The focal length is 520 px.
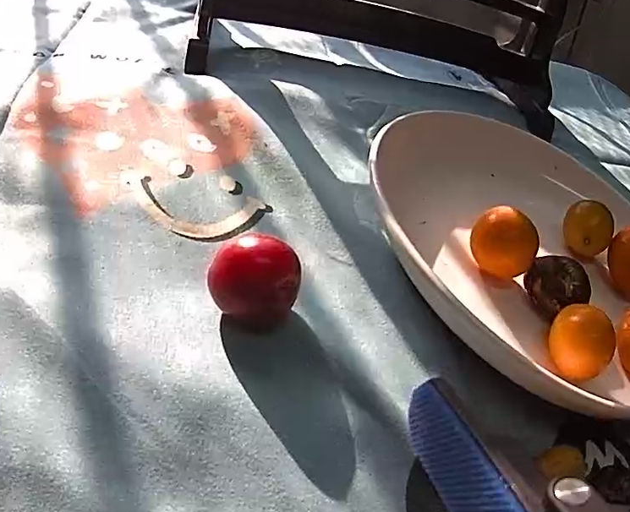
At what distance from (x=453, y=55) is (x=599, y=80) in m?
0.366

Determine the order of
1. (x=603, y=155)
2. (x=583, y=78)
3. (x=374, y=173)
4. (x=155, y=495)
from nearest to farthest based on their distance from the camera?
1. (x=155, y=495)
2. (x=374, y=173)
3. (x=603, y=155)
4. (x=583, y=78)

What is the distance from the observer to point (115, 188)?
25.7cm

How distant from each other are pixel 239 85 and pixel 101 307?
0.226 metres

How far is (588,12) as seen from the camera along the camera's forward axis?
1047mm

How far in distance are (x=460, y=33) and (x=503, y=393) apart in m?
0.378

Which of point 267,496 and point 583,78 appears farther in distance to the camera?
point 583,78

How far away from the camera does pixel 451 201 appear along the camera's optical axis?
1.087 feet

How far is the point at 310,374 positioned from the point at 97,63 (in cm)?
28.7

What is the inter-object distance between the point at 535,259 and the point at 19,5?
50.0cm

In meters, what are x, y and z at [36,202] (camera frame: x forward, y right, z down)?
(0.232, -0.138, -0.027)

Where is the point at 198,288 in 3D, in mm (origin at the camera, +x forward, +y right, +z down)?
(231, -53, 15)

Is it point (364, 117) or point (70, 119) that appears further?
point (364, 117)

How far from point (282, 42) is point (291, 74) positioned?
9.6cm

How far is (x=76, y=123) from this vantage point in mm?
282

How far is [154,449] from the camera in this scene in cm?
17.2

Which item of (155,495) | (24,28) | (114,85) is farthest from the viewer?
(24,28)

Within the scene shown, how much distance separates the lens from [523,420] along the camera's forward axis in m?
0.225

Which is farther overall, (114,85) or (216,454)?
(114,85)

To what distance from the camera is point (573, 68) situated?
0.689 meters

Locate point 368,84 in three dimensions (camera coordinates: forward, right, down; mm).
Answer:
(431, 50, -145)

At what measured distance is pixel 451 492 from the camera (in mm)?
99

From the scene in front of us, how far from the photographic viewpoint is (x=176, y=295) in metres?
0.224
